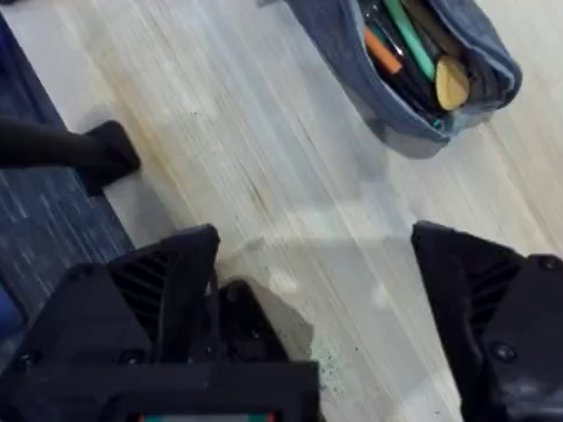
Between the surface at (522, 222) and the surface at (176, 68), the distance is 324 millimeters.
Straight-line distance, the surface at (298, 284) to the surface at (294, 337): 46 millimeters.
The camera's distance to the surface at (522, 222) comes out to 355 millimeters.
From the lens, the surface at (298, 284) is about 370 millimeters away.
